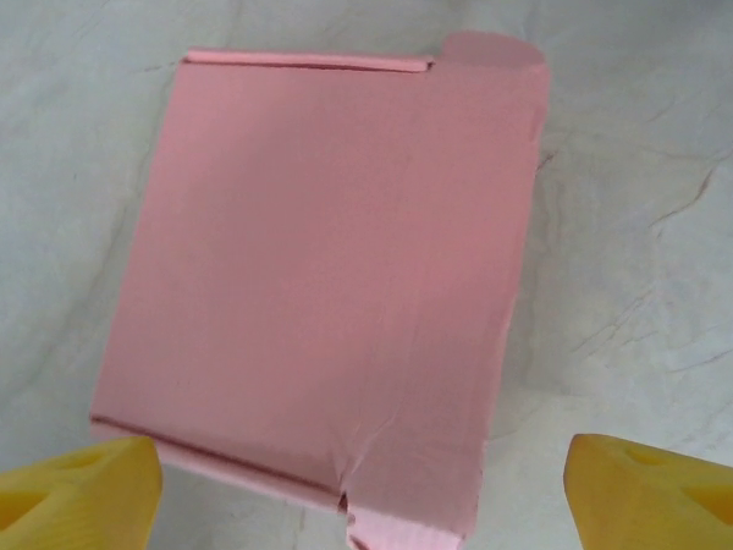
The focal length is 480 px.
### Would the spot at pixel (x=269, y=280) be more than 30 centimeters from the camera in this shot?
no

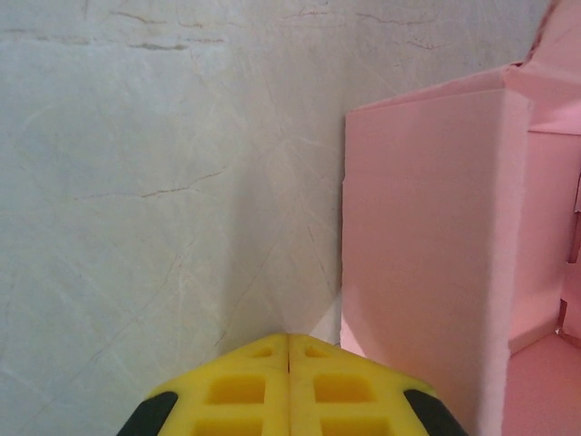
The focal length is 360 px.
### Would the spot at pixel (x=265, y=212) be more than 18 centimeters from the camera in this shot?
no

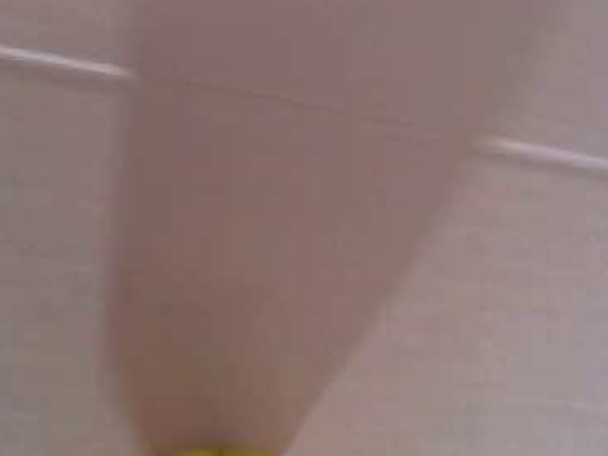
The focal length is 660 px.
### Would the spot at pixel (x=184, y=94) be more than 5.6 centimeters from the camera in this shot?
yes

